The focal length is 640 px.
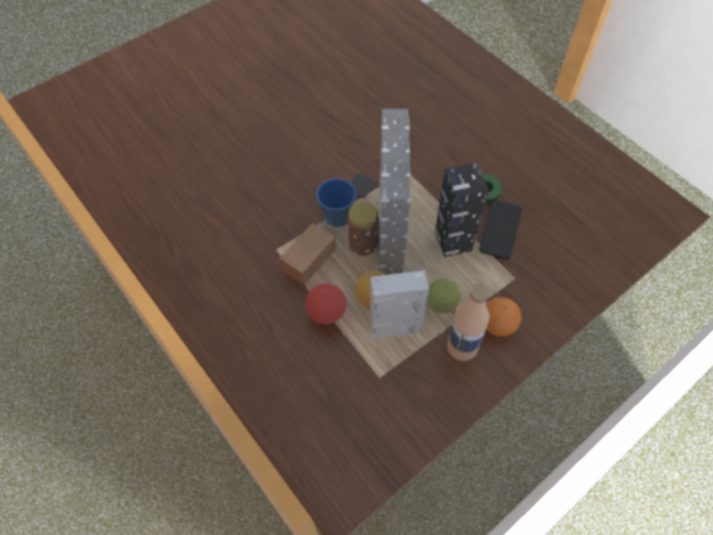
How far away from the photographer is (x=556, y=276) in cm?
133.4

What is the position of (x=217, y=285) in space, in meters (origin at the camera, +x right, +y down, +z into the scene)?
(-0.289, 0.037, 1.335)

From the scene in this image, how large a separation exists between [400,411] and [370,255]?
342 millimetres

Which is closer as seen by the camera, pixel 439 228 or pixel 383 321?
pixel 383 321

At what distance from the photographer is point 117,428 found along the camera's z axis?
6.388 ft

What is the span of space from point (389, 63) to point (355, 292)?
27.77 inches

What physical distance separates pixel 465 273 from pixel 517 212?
0.639 feet

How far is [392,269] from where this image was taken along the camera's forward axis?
1299mm

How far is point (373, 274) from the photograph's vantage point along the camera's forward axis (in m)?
1.262

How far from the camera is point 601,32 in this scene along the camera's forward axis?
7.601 ft

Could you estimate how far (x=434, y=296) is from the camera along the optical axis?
49.16 inches

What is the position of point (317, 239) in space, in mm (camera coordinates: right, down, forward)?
(-80, -58, 1324)

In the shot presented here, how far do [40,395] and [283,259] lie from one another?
3.821ft

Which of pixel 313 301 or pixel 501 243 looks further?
pixel 501 243

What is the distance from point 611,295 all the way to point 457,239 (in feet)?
1.112

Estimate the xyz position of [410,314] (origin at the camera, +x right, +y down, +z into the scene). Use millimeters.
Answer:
(100, 89, 1194)

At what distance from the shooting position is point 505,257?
1347 mm

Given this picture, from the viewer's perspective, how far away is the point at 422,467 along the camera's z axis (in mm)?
1142

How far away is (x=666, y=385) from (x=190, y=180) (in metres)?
1.153

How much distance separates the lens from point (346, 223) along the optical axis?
139.8cm
